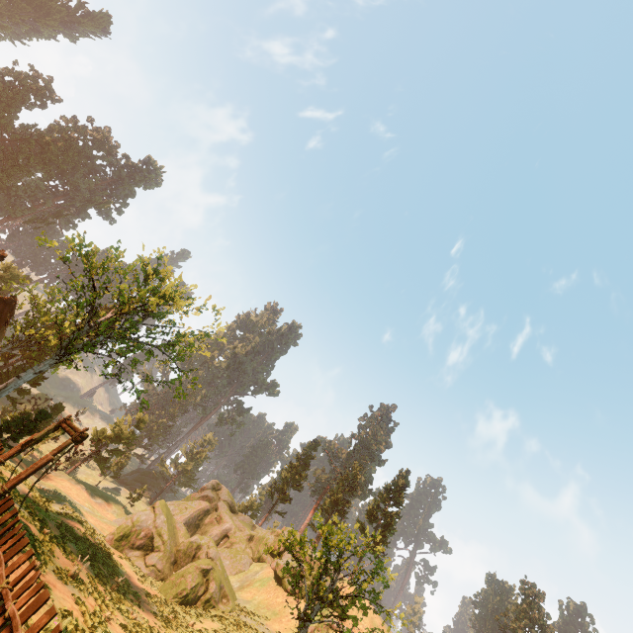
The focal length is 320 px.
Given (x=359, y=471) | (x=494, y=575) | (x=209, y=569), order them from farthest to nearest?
1. (x=494, y=575)
2. (x=359, y=471)
3. (x=209, y=569)

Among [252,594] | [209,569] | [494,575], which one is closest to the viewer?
[209,569]

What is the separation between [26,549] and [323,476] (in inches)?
2427

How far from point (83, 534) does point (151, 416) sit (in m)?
49.3

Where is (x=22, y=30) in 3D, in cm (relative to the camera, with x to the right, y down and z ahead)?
(-7013, -6825, 7544)

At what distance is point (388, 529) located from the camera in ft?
137

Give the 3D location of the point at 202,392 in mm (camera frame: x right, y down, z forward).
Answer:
(-27679, 18333, 76688)

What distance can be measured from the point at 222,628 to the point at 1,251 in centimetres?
3083

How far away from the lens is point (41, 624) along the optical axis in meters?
7.05

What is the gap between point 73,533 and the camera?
21172mm

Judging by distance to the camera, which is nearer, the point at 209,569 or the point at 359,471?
the point at 209,569

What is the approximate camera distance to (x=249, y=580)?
3416cm

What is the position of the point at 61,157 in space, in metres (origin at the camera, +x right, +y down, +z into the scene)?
(-52.35, -32.63, 65.06)

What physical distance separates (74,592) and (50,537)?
5.11m

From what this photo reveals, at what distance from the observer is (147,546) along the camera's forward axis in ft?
97.1

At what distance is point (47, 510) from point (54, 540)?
12.2 metres

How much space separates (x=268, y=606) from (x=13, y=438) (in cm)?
2721

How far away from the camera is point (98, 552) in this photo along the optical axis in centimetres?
2281

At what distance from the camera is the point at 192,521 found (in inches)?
1601

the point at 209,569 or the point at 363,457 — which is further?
the point at 363,457

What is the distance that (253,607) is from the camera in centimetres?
3000

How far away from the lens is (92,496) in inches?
1622

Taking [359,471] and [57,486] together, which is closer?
[57,486]
